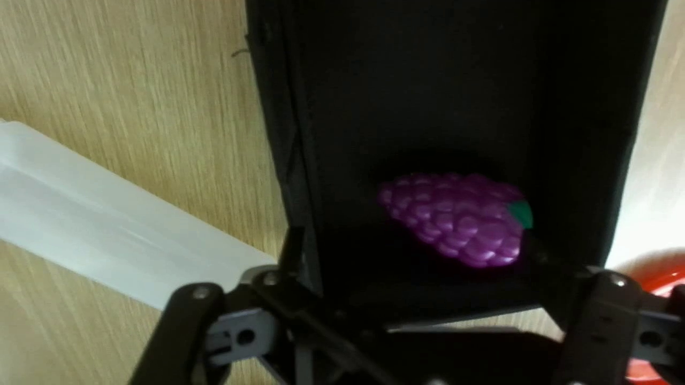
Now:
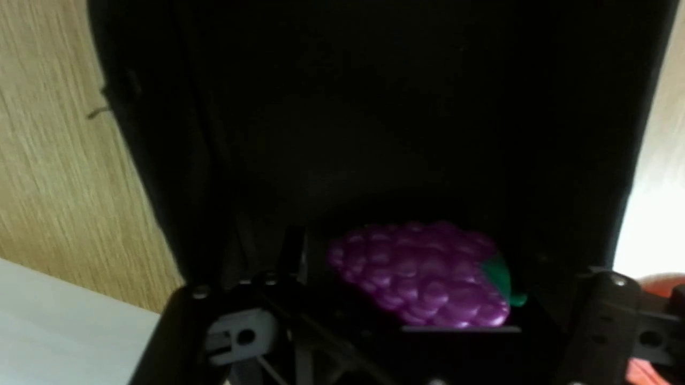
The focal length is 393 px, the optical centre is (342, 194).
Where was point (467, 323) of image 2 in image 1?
[493, 252]
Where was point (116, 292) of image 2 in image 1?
[205, 220]
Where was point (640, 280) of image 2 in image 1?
[660, 252]
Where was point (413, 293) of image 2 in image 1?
[449, 225]
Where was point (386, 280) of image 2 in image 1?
[427, 214]
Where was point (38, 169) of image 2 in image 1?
[160, 113]
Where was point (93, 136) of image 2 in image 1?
[204, 88]
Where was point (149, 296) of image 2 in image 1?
[229, 225]
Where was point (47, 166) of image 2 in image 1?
[167, 111]
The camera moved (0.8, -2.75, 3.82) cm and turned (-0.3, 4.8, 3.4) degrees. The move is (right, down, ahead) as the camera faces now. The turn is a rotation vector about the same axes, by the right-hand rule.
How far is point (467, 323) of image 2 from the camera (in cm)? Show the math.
Same point in image 1: (493, 252)
Lens distortion: small
With the camera's turn undone = (493, 252) rotated by (0.3, -4.8, -3.4) degrees = (459, 240)
Parallax in y = 240 - 323 = -83 px
Pixels from centre = 240 - 194 = 46 px
Depth = (focal length * move down - pixels from centre * move ahead) / parallax = (393 * (-2.75) - 46 * 3.82) / (-83) = (-1080.75 - 175.72) / (-83) = -1256.47 / (-83) = 15.1 cm
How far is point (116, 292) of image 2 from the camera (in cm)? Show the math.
Same point in image 1: (205, 220)
Lens distortion: small
With the camera's turn undone = (205, 220) rotated by (0.3, -4.8, -3.4) degrees = (169, 228)
Parallax in y = 228 - 292 = -64 px
Pixels from centre = 228 - 194 = 34 px
Depth = (focal length * move down - pixels from centre * move ahead) / parallax = (393 * (-2.75) - 34 * 3.82) / (-64) = (-1080.75 - 129.88) / (-64) = -1210.63 / (-64) = 18.9 cm
